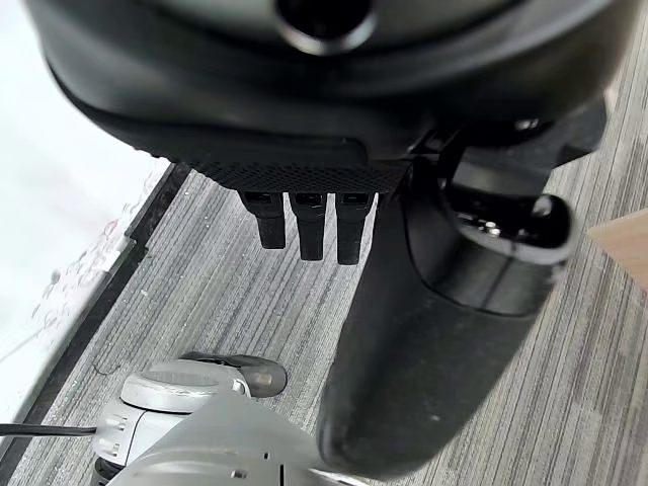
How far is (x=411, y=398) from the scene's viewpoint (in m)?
0.074

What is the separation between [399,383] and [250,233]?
54.2cm

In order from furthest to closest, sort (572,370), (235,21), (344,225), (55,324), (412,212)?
(572,370), (55,324), (344,225), (412,212), (235,21)

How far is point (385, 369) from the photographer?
0.072 metres

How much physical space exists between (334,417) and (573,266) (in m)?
0.751

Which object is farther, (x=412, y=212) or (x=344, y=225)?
(x=344, y=225)

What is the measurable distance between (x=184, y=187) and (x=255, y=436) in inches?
20.36

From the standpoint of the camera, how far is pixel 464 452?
1.811ft

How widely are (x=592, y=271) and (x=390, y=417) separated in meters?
0.783

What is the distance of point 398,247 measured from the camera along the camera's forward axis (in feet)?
0.211

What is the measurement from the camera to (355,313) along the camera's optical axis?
0.080 m

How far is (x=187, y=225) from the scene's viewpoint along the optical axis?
1.853ft

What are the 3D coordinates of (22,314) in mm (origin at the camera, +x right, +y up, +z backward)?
(-418, -79, -405)

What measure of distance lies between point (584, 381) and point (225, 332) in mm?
697

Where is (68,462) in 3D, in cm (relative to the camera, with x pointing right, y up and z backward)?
(-42.8, -32.9, -48.2)

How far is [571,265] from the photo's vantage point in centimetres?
65.2

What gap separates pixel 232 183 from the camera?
8.2 centimetres

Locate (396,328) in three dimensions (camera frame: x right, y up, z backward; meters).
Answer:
(0.013, -0.016, -0.067)

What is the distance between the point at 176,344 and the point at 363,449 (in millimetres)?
535

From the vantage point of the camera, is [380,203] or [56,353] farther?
[56,353]

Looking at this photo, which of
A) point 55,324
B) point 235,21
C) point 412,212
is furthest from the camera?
point 55,324

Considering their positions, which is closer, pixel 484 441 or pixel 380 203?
pixel 380 203

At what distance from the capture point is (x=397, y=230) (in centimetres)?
6.5
